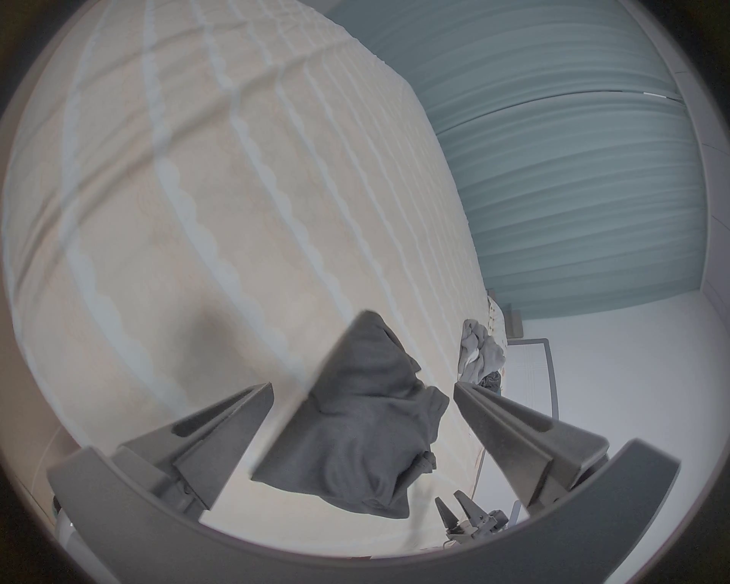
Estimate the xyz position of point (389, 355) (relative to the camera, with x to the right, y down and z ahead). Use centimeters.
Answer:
(2.5, 6.4, 19.4)

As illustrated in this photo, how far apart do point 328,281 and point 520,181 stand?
154.7 cm

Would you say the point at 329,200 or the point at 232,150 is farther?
the point at 329,200

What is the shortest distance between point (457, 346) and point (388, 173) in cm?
47.3

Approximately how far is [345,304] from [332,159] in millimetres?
179

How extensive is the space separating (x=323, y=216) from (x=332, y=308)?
95mm

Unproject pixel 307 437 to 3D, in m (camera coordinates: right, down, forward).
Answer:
(-0.043, 0.109, 0.124)

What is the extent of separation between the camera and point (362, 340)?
190 millimetres

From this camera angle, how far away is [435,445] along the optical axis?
0.351m

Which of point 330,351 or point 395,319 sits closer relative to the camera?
point 330,351

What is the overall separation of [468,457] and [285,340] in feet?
3.101

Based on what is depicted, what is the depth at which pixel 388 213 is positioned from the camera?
301 millimetres

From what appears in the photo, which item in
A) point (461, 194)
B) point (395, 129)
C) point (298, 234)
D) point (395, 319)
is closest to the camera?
point (298, 234)

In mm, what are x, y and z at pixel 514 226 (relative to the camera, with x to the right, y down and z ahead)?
(1095, -474, 1180)

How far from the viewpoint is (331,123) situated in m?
0.220

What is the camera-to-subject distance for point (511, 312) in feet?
5.036

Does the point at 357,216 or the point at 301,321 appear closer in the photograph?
the point at 301,321

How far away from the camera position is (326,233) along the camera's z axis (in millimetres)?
195

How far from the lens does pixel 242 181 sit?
0.428ft

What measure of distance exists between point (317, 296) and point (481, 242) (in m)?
1.579

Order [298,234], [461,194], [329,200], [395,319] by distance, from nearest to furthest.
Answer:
[298,234] → [329,200] → [395,319] → [461,194]

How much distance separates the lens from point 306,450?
120mm

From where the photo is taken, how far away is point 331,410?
0.141m
